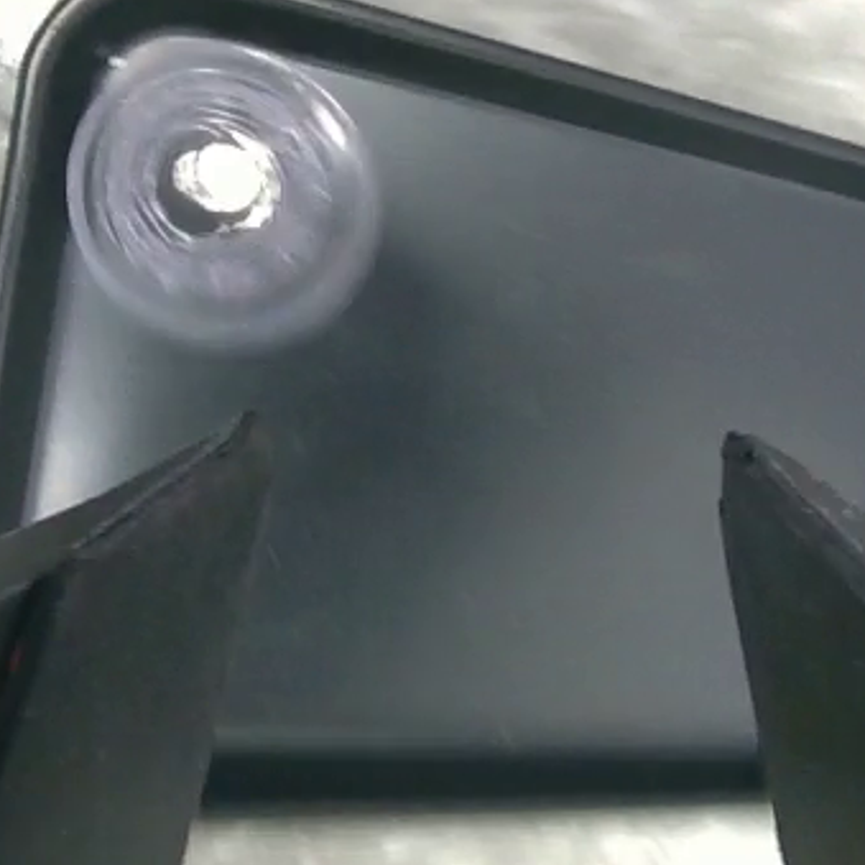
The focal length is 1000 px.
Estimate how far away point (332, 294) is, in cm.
29.9
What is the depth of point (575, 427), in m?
0.34
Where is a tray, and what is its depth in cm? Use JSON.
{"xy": [623, 274], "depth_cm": 33.1}
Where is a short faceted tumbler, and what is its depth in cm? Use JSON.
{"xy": [220, 184], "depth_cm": 28.1}
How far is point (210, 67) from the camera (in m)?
0.28
